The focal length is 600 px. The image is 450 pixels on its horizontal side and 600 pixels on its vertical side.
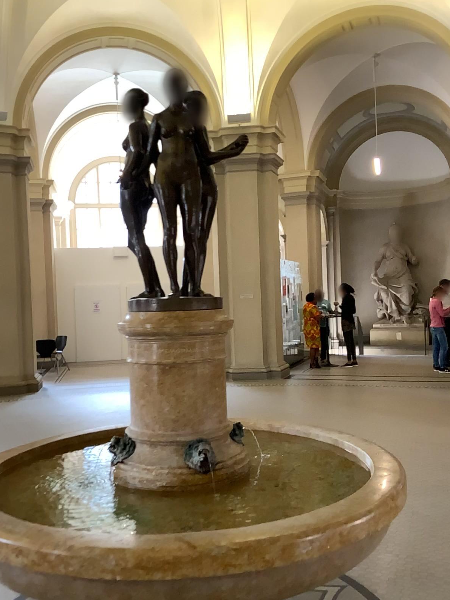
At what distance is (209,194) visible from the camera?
2.79m

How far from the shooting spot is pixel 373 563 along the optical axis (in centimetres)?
337

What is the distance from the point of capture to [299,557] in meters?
1.93

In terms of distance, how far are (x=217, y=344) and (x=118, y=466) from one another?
26.8 inches

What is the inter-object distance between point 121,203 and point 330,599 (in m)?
2.14

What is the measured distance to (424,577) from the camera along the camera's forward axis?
10.6ft

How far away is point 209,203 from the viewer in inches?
109

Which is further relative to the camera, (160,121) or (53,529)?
(160,121)

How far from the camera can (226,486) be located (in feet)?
8.46

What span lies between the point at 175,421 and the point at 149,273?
65 centimetres

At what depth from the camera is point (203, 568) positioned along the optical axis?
1.82m

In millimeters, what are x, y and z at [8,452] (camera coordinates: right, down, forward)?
(-1082, 759, 2970)

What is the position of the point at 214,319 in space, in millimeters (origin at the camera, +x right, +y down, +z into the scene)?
(-45, 83, 2624)

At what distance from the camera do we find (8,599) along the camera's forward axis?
310 cm

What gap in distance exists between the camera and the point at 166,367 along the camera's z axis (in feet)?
8.40

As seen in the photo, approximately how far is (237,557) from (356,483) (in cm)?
67

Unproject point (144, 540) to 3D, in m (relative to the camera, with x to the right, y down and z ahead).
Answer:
(-0.25, 0.75, 1.86)

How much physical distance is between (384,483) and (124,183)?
1659 millimetres

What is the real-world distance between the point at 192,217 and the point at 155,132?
0.40m
